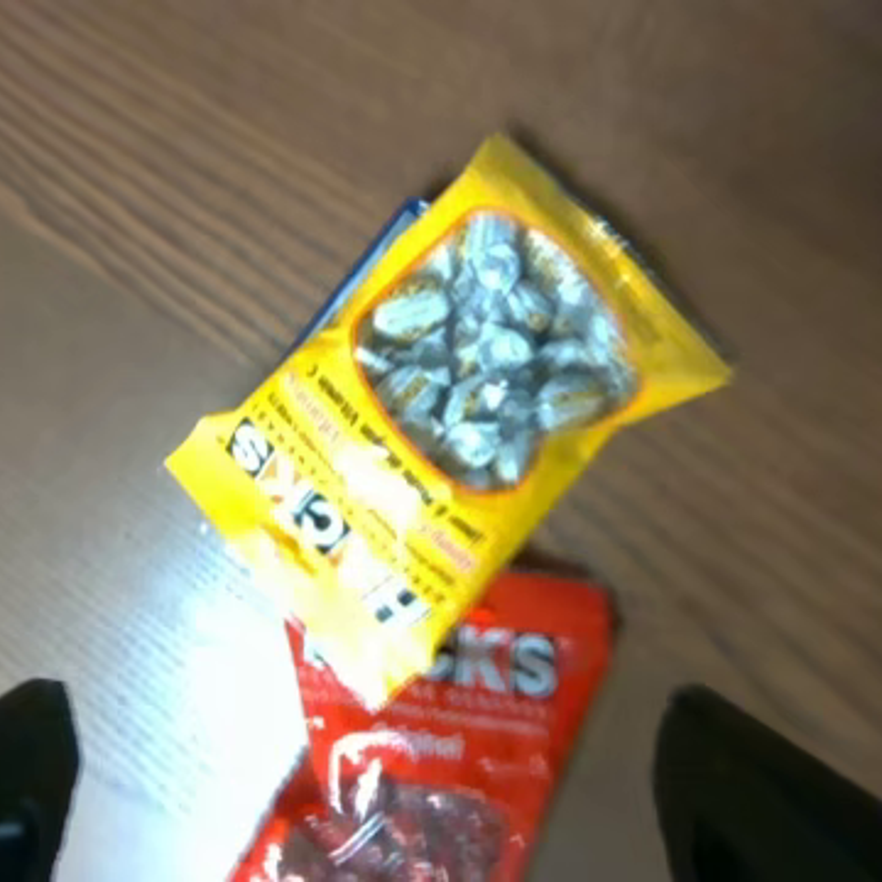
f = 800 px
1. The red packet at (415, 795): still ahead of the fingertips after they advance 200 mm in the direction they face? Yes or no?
no
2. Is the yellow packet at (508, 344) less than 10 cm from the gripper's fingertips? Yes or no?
no
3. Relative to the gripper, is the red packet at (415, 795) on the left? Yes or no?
no
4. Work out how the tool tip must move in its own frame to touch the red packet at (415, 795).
right: 20 mm / down: 153 mm / forward: 118 mm
